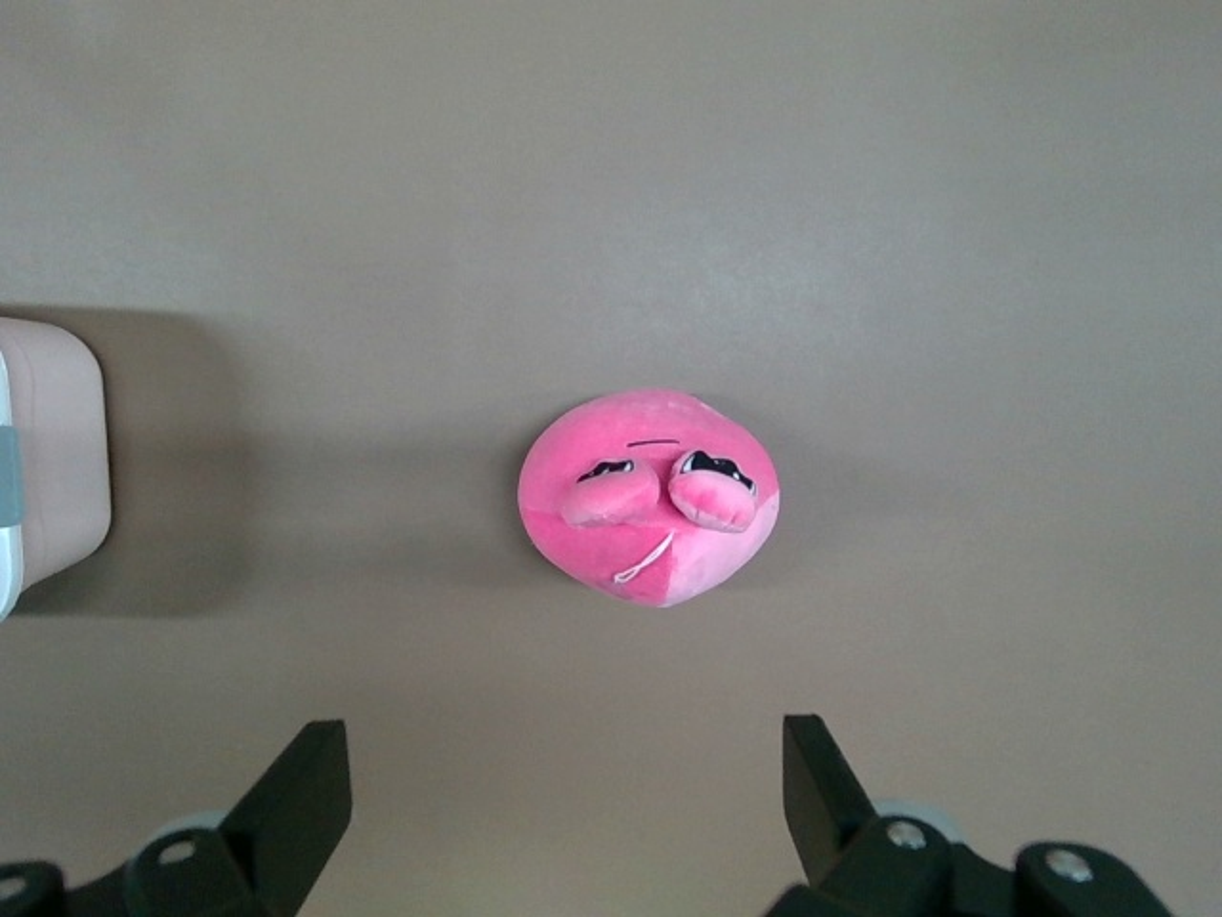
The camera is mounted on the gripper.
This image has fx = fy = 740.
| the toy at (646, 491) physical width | 0.167 m. |
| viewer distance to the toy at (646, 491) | 0.427 m. |
